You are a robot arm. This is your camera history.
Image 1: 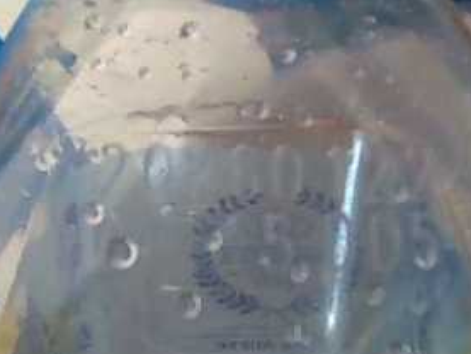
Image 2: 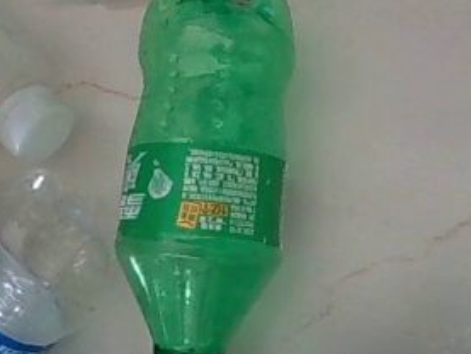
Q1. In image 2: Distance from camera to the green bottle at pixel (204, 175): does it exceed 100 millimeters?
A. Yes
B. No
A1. A

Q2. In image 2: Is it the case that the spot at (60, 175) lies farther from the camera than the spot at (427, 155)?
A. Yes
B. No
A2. A

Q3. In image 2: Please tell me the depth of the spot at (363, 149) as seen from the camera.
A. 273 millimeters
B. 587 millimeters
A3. A

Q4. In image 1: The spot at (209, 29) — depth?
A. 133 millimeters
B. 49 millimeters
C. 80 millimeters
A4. A

